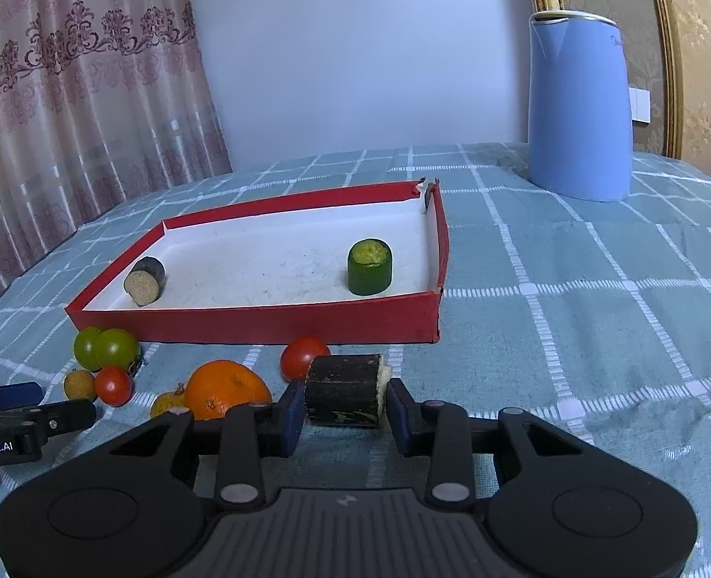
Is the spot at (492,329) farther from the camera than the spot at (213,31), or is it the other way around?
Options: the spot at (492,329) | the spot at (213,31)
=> the spot at (213,31)
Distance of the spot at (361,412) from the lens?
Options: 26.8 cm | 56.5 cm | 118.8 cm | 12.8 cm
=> 12.8 cm
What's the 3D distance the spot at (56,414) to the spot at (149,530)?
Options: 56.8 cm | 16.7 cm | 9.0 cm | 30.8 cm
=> 16.7 cm
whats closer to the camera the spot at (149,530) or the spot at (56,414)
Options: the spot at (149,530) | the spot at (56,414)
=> the spot at (149,530)
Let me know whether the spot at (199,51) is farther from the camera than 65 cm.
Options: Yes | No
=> Yes
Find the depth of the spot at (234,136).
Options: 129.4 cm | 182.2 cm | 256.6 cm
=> 129.4 cm
